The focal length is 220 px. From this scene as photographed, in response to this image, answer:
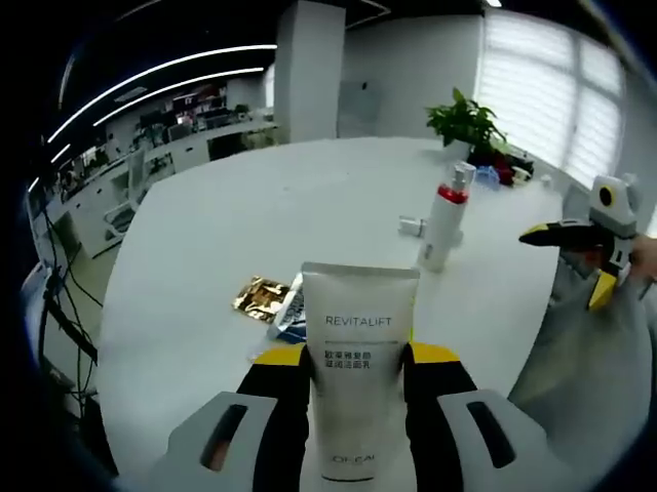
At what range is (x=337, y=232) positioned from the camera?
1.265ft

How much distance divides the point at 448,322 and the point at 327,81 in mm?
2954

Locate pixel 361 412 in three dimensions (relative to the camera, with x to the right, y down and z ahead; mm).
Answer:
(7, 88, 96)

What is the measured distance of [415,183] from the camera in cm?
61.0

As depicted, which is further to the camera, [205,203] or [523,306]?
[205,203]

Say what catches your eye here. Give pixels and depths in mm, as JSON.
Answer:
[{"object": "potted plant", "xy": [467, 121], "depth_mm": 770}, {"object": "small tube", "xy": [411, 224], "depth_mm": 380}, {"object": "white REVITALIFT tube", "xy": [358, 350], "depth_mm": 99}, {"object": "red collar", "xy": [452, 194], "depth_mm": 244}, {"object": "white table", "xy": [236, 215], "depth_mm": 416}, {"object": "gold sachet", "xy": [260, 297], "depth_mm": 262}]

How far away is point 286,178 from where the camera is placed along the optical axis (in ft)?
1.905

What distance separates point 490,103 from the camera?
147.5 cm

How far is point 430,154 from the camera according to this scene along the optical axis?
40.28 inches

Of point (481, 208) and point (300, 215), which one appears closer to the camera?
point (300, 215)

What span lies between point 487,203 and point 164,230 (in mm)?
886

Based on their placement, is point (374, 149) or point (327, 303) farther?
point (374, 149)

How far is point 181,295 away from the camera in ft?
0.799

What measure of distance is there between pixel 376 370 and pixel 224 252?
323 millimetres

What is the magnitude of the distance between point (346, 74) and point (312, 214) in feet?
11.300

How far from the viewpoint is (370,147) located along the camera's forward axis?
0.982 meters

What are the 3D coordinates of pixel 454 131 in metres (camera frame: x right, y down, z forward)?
(0.458, -0.530, 0.764)

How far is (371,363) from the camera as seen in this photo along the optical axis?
0.325ft
